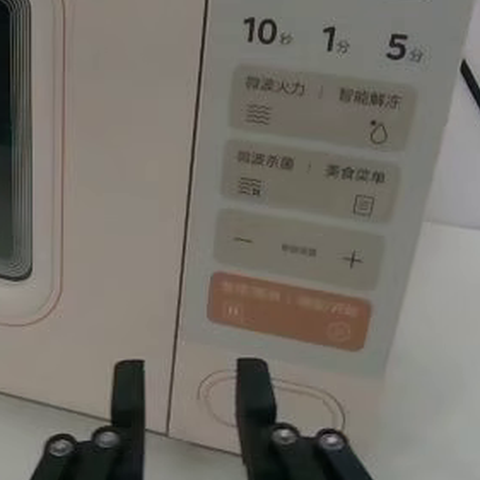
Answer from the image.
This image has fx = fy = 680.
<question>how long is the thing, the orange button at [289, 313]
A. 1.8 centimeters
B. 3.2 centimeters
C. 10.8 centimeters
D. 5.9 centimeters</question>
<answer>D</answer>
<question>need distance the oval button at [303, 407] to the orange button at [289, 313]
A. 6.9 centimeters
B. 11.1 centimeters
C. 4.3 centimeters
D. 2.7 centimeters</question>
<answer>C</answer>
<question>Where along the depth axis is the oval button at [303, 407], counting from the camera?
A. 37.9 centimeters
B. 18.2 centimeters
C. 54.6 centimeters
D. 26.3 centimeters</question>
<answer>D</answer>
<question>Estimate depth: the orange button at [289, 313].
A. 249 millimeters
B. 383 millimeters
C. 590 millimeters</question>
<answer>A</answer>
